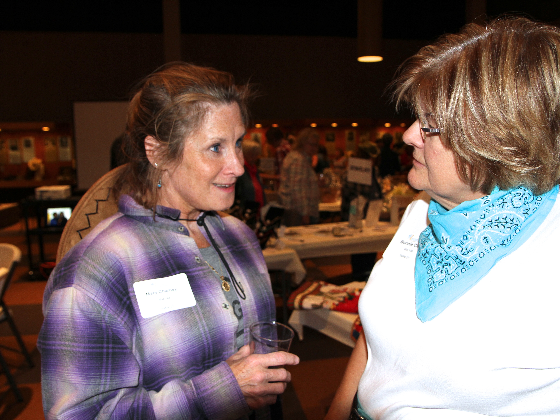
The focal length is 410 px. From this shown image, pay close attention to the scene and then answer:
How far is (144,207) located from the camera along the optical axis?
1.22 meters

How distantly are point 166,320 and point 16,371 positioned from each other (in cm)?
312

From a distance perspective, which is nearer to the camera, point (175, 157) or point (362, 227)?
point (175, 157)

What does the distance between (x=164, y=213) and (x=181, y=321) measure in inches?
12.7

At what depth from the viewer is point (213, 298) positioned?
120cm

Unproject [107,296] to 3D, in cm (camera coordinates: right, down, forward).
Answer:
(-42, 21, 102)

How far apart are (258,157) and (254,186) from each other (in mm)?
4256

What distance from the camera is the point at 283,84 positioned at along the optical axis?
9641 mm

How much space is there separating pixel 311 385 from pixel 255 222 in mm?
1417

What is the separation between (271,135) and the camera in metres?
6.61

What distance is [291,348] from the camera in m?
3.65

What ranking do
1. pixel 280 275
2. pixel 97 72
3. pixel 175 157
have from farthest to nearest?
pixel 97 72 → pixel 280 275 → pixel 175 157

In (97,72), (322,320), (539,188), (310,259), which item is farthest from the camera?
(97,72)

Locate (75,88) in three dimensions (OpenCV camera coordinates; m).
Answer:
(-4.34, -2.58, 8.80)

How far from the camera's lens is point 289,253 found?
3669 mm

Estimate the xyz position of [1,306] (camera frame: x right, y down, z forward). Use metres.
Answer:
(-2.27, 0.78, 3.39)

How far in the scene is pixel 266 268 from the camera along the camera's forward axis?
5.20ft

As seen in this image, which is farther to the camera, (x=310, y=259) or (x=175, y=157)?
(x=310, y=259)

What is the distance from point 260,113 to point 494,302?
9.18 m

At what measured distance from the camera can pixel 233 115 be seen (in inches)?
49.7

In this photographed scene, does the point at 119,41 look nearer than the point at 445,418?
No

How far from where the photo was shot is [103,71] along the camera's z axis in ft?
29.1

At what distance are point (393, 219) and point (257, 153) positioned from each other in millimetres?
2058
